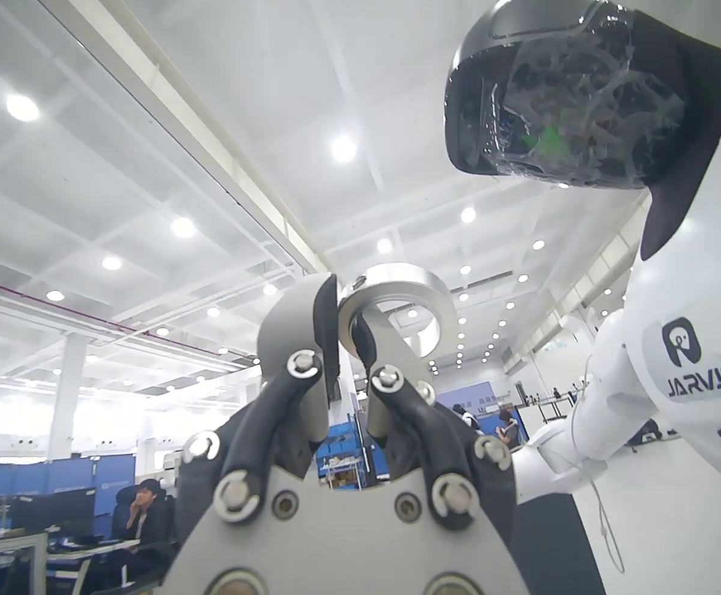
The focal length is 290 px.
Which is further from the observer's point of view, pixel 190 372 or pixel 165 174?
pixel 190 372

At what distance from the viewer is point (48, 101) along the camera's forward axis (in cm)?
322.7

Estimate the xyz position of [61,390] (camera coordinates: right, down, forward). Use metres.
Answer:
(-6.646, 2.069, 5.679)

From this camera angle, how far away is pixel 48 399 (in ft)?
19.648

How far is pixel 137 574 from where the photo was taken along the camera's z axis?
2043 mm

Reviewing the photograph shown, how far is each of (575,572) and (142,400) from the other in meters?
9.380

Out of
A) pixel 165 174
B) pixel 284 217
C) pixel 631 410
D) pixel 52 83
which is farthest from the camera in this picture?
pixel 284 217

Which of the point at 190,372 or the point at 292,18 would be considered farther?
the point at 190,372

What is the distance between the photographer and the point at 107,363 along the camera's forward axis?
724.2 cm

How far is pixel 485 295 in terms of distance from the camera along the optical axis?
827.2cm

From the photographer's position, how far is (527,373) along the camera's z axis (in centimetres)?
764.4

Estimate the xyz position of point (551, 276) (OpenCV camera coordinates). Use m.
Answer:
(5.174, -0.565, 7.944)

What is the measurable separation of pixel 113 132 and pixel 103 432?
6677mm

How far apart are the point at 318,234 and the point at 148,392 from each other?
653.9 centimetres

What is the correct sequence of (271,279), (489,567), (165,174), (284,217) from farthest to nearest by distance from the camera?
(271,279)
(284,217)
(165,174)
(489,567)

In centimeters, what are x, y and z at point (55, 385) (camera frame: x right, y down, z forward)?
(-746.9, 214.6, 623.4)

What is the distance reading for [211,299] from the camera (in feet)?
21.228

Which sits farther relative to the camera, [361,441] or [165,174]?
[361,441]

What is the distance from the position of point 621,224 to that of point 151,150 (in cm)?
965.1

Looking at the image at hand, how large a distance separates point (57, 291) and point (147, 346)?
8.102 ft

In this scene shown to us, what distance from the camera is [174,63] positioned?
341.6 centimetres

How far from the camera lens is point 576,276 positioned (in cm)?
805.8

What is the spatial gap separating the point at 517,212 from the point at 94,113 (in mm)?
7608
